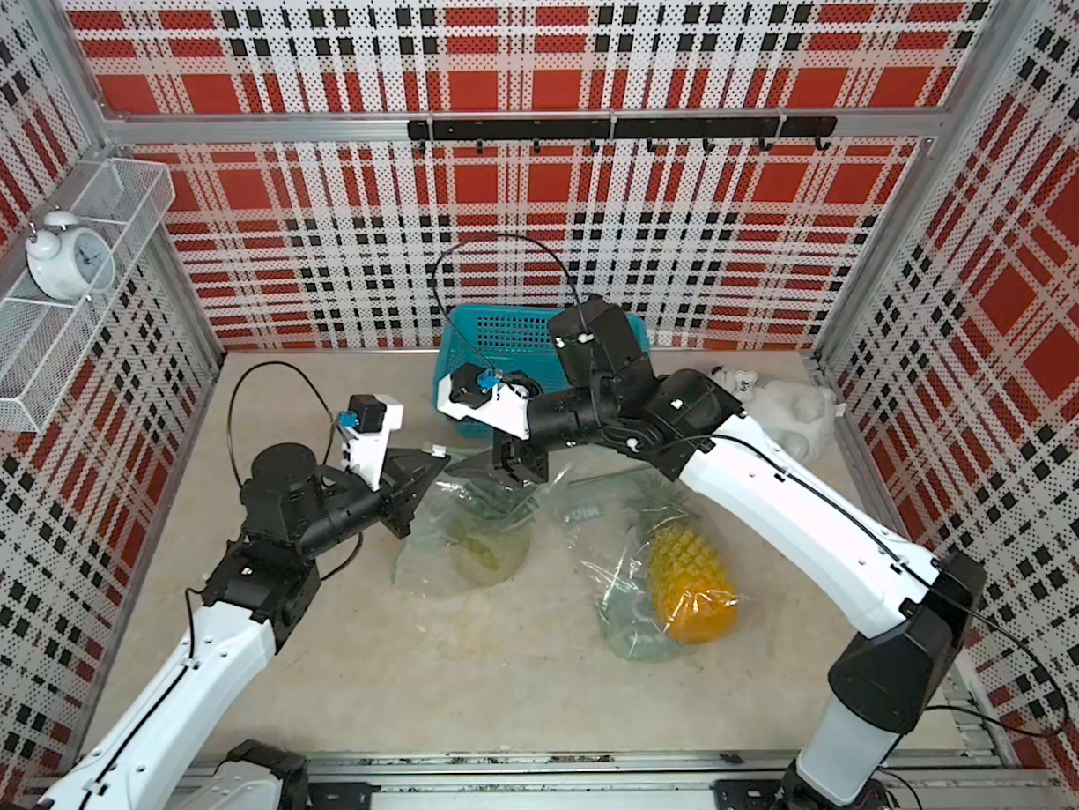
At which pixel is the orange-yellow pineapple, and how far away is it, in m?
(695, 583), 0.826 m
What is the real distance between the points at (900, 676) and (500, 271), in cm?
87.8
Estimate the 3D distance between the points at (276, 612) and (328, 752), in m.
0.366
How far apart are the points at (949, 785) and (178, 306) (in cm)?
132.1
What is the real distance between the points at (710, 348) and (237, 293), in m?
0.903
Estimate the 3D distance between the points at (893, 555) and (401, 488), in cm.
41.8
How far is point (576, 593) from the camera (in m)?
0.932
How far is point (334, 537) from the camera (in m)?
0.636
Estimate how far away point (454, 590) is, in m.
0.897
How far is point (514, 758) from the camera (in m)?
0.817
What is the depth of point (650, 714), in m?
0.837
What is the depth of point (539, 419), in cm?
60.8
